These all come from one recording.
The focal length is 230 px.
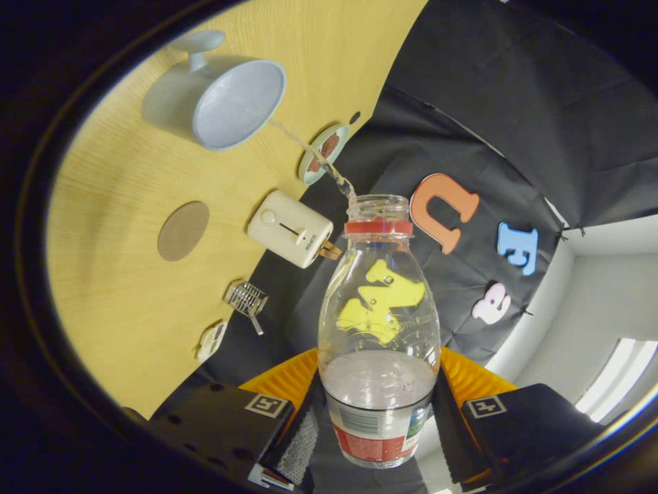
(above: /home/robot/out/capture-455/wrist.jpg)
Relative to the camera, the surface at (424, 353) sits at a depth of 8.3 cm.
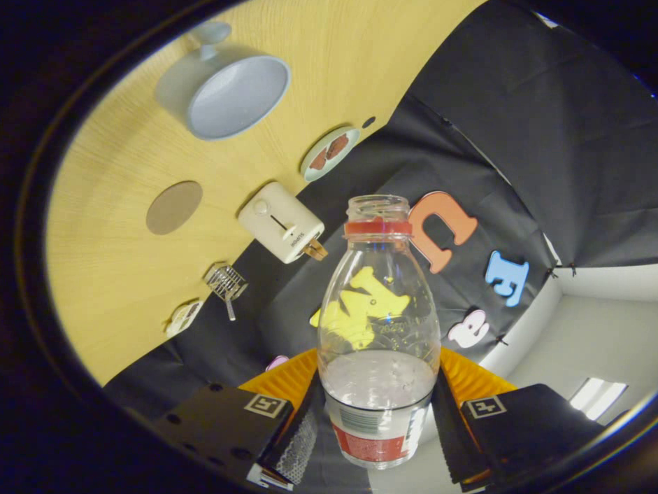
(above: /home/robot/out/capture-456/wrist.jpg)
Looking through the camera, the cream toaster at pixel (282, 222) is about 47.0 cm away.
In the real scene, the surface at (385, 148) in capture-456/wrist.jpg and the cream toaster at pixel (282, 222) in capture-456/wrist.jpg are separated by 58.8 cm, point to point.
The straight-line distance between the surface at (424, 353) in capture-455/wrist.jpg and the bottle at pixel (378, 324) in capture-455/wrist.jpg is 2.7 cm.
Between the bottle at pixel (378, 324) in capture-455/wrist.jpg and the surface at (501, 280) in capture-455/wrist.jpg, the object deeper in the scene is the surface at (501, 280) in capture-455/wrist.jpg.
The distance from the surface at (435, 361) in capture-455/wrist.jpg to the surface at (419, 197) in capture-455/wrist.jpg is 86.0 cm.
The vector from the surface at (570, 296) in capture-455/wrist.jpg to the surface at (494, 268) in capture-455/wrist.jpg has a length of 112.9 cm.
